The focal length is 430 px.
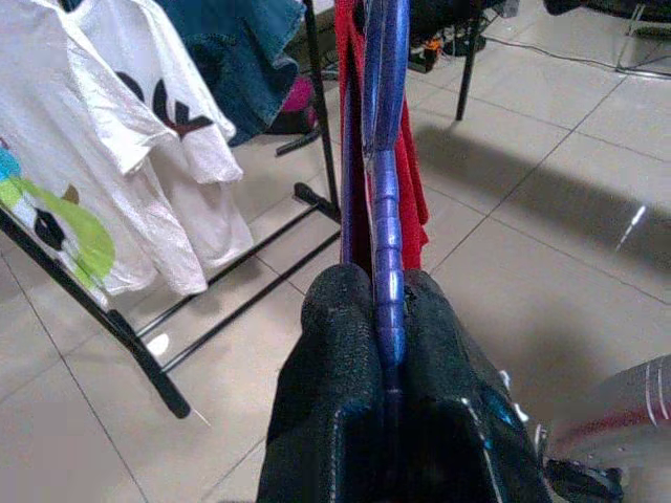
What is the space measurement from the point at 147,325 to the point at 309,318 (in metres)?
1.111

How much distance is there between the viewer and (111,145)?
57.9 centimetres

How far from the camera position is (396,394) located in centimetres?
6.5

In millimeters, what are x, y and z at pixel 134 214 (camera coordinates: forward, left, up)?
(710, 343, 62)

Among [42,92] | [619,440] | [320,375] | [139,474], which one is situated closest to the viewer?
[320,375]

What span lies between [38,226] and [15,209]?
0.044 metres

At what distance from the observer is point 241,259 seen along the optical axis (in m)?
1.183

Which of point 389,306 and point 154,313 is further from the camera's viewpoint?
point 154,313

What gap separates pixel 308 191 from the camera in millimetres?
1314

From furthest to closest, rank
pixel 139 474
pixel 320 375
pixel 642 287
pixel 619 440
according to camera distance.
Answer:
1. pixel 642 287
2. pixel 139 474
3. pixel 619 440
4. pixel 320 375

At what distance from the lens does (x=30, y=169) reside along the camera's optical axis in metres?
0.661

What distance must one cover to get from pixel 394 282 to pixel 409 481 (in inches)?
1.18

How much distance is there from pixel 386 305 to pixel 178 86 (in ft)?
2.139

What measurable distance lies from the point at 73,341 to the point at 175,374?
0.298 metres

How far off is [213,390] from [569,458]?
2.320 feet

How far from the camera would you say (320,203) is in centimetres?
128.6

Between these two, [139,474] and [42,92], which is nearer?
[42,92]

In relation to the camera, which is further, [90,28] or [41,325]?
[41,325]

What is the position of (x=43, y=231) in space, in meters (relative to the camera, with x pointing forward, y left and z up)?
(0.733, 0.513, 0.035)

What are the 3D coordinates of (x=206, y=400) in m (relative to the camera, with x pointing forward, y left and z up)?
(0.929, 0.293, -0.326)

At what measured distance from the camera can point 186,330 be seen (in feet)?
3.446

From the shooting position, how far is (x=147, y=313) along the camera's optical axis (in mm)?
1091

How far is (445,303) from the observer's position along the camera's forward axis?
0.078 m
